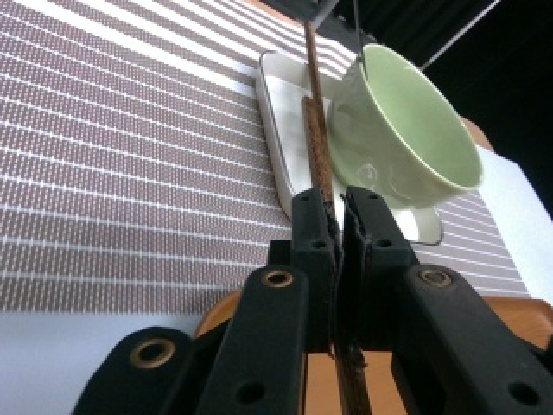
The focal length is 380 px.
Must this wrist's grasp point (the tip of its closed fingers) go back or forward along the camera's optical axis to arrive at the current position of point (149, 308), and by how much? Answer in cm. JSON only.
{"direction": "forward", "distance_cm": 3.8}

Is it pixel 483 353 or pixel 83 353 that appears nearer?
pixel 483 353

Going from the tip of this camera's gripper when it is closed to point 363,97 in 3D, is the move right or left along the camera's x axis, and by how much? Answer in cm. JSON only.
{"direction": "right", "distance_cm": 3.4}

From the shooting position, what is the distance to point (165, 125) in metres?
0.203

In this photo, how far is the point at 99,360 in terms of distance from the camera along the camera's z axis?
132mm

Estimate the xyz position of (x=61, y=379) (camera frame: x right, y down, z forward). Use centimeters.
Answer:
(-6.9, 5.5, 12.4)

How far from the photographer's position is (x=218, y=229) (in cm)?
18.8

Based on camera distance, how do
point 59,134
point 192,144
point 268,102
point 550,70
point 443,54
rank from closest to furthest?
point 59,134
point 192,144
point 268,102
point 550,70
point 443,54

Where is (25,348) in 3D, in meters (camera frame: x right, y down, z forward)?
(-0.079, 0.045, 0.123)

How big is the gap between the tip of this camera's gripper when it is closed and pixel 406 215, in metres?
0.202

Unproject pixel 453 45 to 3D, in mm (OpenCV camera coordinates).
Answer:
(676, -617, 1386)

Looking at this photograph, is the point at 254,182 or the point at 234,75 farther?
the point at 234,75

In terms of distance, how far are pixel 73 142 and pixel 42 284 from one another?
65 millimetres

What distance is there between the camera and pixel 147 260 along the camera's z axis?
0.525 ft

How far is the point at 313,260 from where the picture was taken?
7.8 centimetres

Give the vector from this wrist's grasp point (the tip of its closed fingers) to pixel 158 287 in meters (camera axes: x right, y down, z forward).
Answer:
(-0.065, 0.025, 0.044)

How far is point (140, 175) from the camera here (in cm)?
17.9

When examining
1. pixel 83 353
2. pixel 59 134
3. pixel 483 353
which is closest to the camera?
pixel 483 353

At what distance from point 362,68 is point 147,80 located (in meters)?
0.123

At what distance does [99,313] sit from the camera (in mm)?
140

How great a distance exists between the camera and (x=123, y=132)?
0.186m

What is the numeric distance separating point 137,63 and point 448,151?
22.7 centimetres

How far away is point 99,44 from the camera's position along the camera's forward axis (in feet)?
0.677

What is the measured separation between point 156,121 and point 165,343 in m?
0.161

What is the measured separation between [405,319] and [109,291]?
4.55 inches

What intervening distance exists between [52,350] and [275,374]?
107mm

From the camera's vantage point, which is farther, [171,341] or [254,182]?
[254,182]
